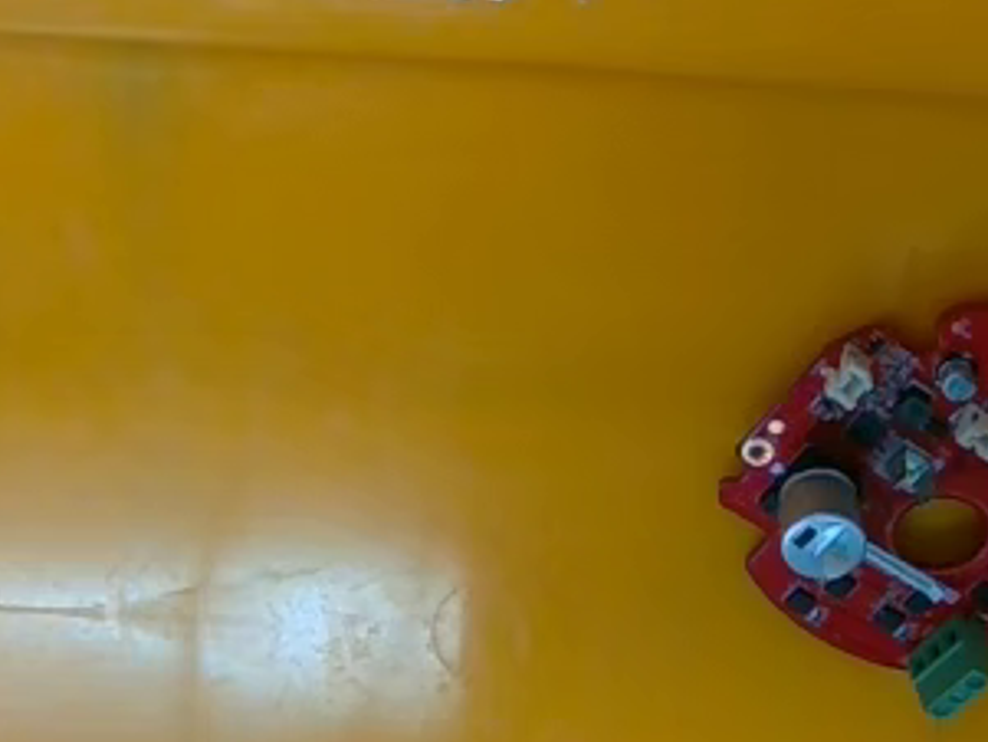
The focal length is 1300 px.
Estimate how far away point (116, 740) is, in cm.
28.0
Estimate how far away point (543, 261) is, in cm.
24.1
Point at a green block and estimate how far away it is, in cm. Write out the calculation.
Pixel: (943, 674)
Endpoints: (919, 702), (986, 635)
Span in pixels = √((986 − 919)² + (702 − 635)²) = 95 px
Actual span ≈ 2.0 cm
Depth = focal length × actual span / span in pixels = 1300 × 2.0 / 95 = 27.4 cm
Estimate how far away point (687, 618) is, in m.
0.272
